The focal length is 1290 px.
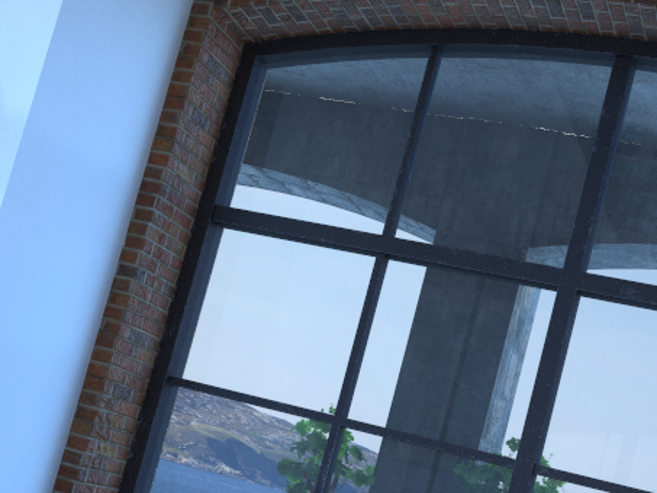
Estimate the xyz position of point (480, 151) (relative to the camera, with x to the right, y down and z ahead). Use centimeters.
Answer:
(69, -43, 586)

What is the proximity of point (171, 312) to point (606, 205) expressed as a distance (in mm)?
2051

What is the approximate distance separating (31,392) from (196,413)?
3.07 ft

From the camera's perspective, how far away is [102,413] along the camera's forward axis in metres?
5.64

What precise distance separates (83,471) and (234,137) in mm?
1749

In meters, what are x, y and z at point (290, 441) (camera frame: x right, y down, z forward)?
(-0.17, 0.88, 5.78)

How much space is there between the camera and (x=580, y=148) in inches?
225

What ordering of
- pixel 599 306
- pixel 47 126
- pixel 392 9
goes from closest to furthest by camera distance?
1. pixel 47 126
2. pixel 599 306
3. pixel 392 9

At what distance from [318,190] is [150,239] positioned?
2.76 feet

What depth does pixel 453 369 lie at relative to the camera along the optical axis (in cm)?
563

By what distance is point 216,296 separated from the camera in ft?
20.0

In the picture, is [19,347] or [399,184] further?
[399,184]

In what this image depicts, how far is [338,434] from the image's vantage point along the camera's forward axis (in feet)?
18.7

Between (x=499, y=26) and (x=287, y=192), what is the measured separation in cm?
123

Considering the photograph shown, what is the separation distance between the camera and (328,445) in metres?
5.67

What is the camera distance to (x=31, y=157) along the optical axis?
16.5 ft

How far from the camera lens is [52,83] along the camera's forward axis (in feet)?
16.6

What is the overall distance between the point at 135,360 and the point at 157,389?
0.21 metres

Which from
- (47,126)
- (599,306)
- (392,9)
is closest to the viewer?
(47,126)

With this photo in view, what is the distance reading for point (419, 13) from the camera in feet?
19.3

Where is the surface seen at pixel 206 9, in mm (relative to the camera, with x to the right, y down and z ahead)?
(-557, -1077, 5948)

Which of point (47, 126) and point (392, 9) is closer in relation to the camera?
point (47, 126)

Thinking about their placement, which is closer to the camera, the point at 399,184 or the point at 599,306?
the point at 599,306
